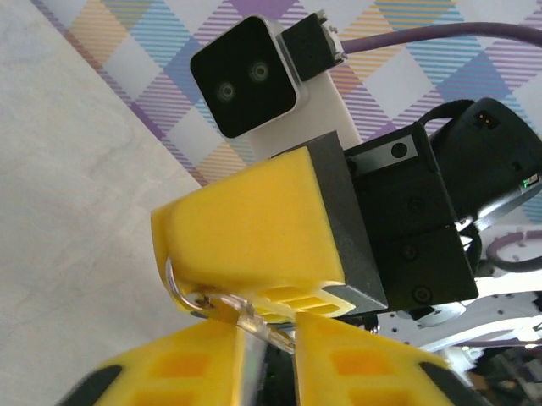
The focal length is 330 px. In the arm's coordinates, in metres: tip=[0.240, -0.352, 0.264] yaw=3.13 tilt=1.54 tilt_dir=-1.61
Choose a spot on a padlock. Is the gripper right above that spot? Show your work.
Padlock: pixel (246, 317)
Where the gripper would land: (269, 329)
Error right in the picture ≈ -0.013 m
Error up in the picture ≈ -0.007 m (measured parallel to the ground, though from here the point appears above the landing spot)
Picture right, in the arm's axes = (cos(yaw), sin(yaw)) = (cos(3.13), sin(3.13)) = (-1.000, 0.012)
Picture up, in the arm's axes = (-sin(yaw), cos(yaw)) = (-0.012, -1.000)
Move = error right * picture right + error up * picture up = -0.013 * (-1.000, 0.012) + (-0.007) * (-0.012, -1.000) = (0.013, 0.007) m
Goal = tip + move = (0.240, -0.352) + (0.013, 0.007) = (0.253, -0.345) m
Length of the move = sqrt(0.013^2 + 0.007^2) = 0.015 m
Lined up (within 0.02 m)? 0.015 < 0.02, so yes
